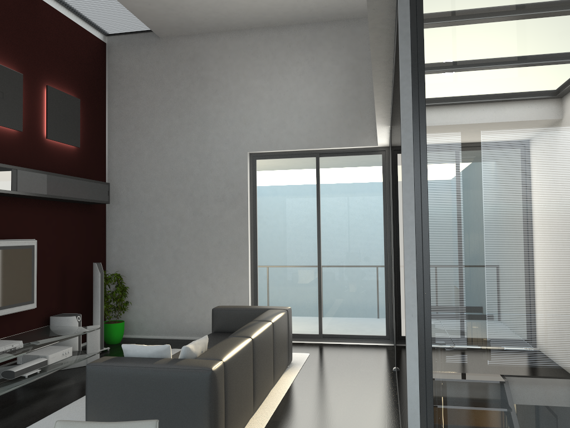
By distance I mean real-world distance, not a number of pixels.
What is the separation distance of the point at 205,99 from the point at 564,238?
235 inches

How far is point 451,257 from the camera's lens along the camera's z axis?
2190 millimetres

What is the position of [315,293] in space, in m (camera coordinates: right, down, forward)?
(0.43, 1.13, 6.96)

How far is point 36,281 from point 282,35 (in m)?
4.60

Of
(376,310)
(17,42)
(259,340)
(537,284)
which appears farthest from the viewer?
(376,310)

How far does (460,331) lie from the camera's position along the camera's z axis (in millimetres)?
2170

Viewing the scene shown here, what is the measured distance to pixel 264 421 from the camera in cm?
398

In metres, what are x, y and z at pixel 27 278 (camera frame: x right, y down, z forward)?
(-2.91, 0.73, 5.58)

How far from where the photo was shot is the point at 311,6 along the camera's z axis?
21.3 feet

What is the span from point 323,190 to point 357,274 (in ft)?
4.14

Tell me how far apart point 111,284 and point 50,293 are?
128 centimetres

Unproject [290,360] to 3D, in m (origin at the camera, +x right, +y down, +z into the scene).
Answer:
(0.07, 1.68, 5.66)

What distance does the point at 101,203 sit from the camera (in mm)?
6894

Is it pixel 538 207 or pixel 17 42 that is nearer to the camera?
pixel 538 207

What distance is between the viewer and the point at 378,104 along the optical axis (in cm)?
458

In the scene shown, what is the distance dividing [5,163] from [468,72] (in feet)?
17.0

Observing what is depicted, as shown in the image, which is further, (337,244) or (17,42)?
(337,244)

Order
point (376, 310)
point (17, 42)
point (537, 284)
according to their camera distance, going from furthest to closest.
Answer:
point (376, 310)
point (17, 42)
point (537, 284)

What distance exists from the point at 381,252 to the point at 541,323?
4.73 metres

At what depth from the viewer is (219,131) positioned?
7.23 meters

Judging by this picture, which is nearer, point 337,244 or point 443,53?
point 443,53

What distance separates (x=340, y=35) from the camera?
692cm

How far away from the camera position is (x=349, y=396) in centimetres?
459
